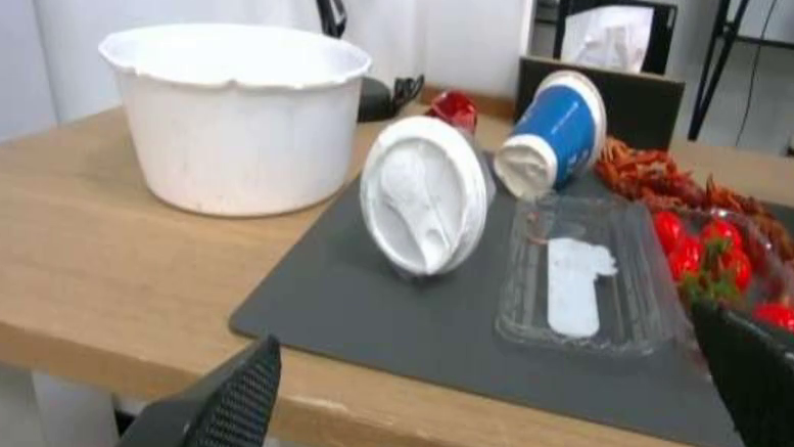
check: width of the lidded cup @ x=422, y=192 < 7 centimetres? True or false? false
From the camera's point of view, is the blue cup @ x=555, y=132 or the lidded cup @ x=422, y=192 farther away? the blue cup
